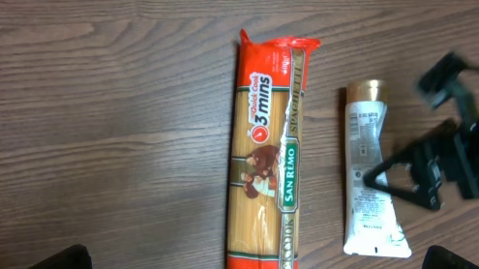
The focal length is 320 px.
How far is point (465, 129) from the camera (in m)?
0.291
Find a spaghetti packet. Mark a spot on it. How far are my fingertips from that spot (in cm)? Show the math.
Where the fingertips would meet: at (247, 263), depth ≈ 9.5 cm
Spaghetti packet: at (263, 199), depth ≈ 33.4 cm
Ahead = object depth - fingertip depth = 33.4 - 9.5 = 23.9 cm
Right of the fingertips ≈ 1.4 cm
Down from the fingertips ≈ 1.7 cm
Distance = √(ahead² + right² + down²) = √(23.9² + 1.4² + 1.7²) = 24.0 cm
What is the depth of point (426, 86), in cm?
30.4
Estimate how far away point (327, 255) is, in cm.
39.5
